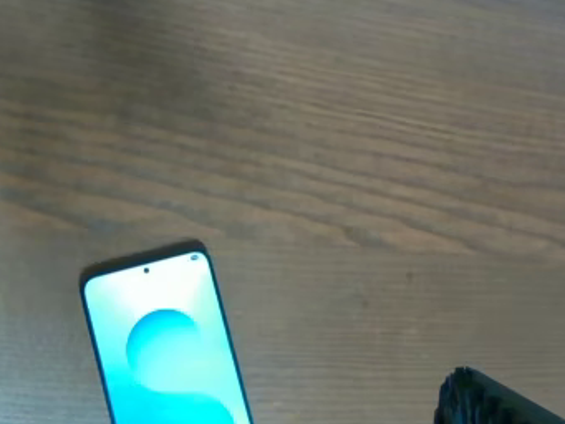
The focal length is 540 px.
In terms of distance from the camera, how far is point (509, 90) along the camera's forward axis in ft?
1.426

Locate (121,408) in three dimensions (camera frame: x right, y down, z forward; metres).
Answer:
(-0.086, 0.105, 0.277)

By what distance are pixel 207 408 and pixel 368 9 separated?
289 millimetres

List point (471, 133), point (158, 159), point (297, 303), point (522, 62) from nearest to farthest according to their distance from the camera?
point (158, 159) → point (297, 303) → point (471, 133) → point (522, 62)

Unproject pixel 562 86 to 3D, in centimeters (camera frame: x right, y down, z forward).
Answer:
(21.6, -9.8, 45.8)

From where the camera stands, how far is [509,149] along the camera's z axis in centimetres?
42.5

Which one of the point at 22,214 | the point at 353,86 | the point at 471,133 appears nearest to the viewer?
the point at 22,214

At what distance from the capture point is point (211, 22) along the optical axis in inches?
13.45

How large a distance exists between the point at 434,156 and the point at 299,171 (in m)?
0.106

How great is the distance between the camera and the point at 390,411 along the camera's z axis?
0.350m

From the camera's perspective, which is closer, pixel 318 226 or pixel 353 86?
pixel 318 226

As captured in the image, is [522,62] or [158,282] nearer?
[158,282]

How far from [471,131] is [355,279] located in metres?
0.146

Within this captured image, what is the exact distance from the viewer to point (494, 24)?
1.443 feet

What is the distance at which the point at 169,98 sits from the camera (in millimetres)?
322

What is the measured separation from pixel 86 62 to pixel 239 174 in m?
0.114

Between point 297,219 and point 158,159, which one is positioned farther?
point 297,219

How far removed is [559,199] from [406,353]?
177 mm

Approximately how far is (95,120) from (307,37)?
0.511 ft

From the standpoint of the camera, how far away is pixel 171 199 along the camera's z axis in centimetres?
31.3

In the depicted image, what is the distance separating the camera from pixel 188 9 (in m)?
0.337

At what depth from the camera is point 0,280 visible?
26.7cm

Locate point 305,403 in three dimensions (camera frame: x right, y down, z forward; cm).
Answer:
(1.3, 11.4, 32.8)
